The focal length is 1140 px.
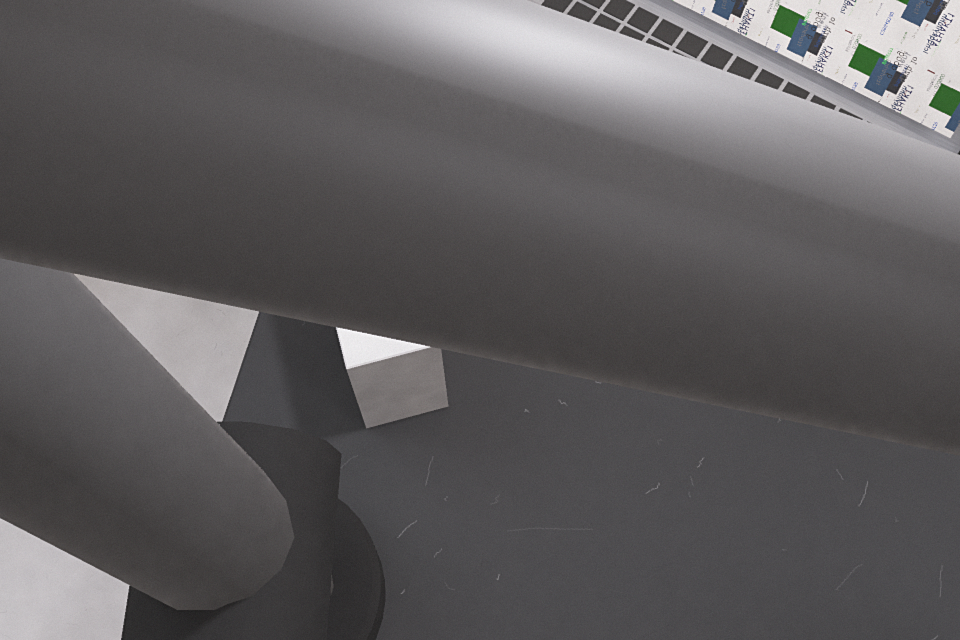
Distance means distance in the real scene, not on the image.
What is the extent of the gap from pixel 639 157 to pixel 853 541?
49.9 centimetres

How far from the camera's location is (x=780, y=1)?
0.729 metres

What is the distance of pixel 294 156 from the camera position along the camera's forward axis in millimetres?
178

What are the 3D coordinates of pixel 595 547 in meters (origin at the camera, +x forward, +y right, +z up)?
(0.642, 0.065, -0.128)

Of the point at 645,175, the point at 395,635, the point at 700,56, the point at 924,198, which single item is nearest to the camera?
the point at 645,175

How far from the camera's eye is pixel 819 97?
74.8 cm

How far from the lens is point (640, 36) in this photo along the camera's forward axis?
77.1 cm

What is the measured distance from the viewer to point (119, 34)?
0.165 metres

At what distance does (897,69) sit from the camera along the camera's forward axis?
71.4 centimetres

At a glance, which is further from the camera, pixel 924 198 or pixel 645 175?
pixel 924 198

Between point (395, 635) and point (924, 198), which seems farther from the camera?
point (395, 635)

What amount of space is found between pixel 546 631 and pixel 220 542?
0.253m

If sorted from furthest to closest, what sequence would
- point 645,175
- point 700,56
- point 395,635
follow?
1. point 700,56
2. point 395,635
3. point 645,175

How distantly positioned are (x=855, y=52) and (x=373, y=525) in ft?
1.377

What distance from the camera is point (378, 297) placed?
0.199 metres

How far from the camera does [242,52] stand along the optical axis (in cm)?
17.2

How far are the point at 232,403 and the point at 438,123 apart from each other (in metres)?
0.522

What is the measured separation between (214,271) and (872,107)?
2.104ft

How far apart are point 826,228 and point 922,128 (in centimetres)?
56.5

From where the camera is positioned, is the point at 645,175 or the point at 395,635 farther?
the point at 395,635

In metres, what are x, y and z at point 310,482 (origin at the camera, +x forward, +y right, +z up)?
(0.518, -0.077, -0.074)

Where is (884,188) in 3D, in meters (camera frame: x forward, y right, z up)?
(0.229, 0.081, 0.026)

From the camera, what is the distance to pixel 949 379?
0.243 meters
